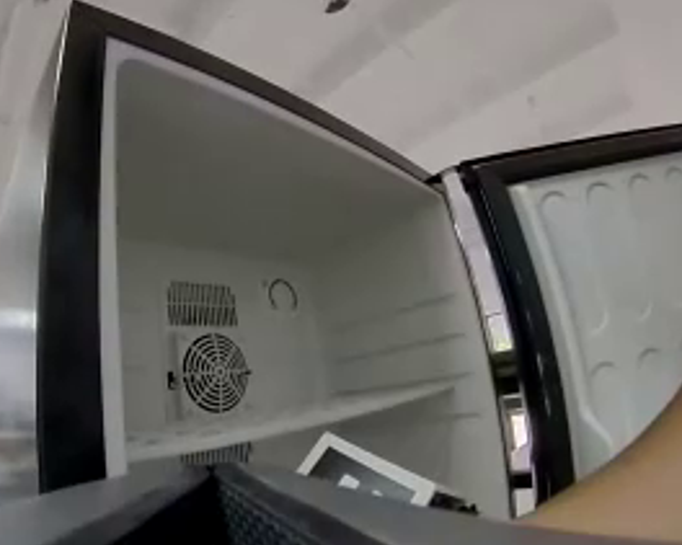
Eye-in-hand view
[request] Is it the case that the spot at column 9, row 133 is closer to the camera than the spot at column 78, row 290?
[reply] No.
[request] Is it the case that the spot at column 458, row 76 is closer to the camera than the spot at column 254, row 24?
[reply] No.
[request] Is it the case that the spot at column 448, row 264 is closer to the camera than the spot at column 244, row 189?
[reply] No.
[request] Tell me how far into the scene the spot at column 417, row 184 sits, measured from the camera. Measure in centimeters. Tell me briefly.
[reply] Roughly 41.2 cm.
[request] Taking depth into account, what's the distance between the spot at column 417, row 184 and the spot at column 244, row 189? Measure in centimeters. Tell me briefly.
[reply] roughly 18.3 cm
